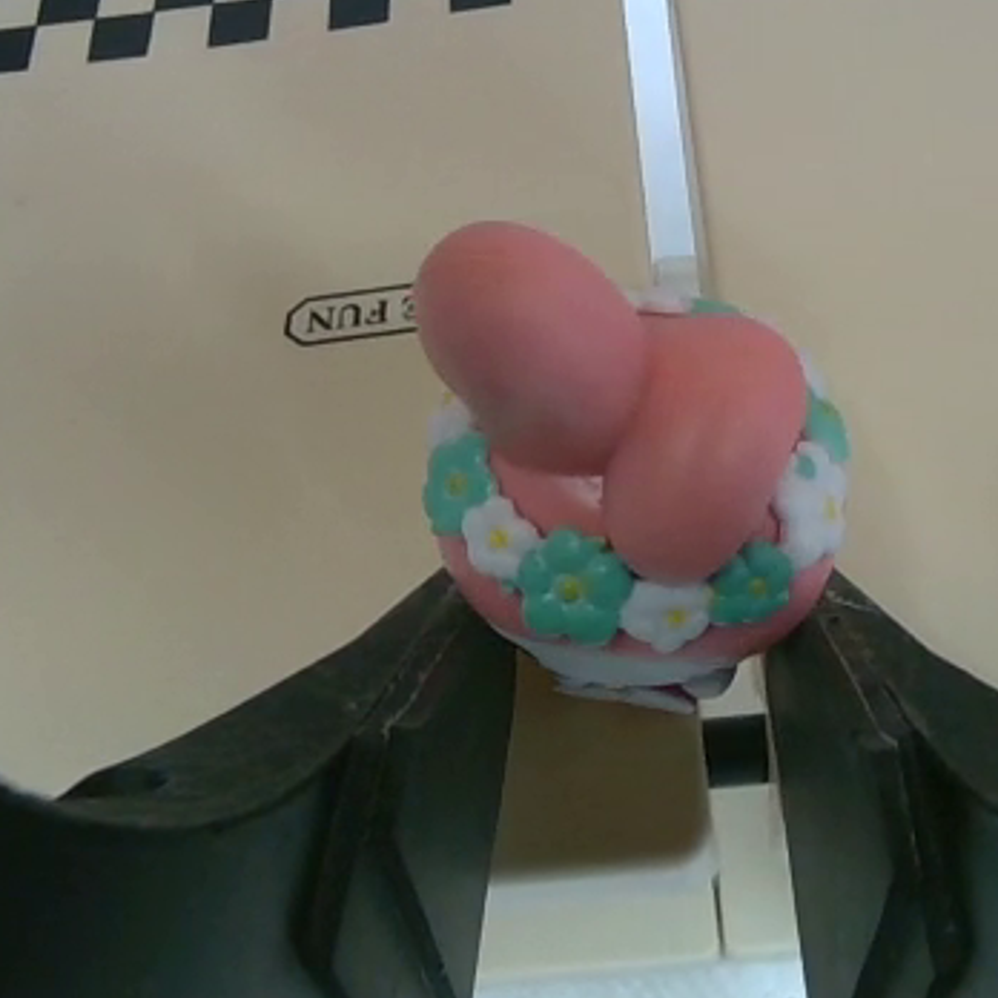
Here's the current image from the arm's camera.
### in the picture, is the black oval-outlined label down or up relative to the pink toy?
up

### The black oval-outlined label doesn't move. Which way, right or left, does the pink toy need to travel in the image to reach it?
left

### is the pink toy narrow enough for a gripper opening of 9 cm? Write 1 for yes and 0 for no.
1

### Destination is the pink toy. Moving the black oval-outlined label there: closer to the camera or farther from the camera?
closer

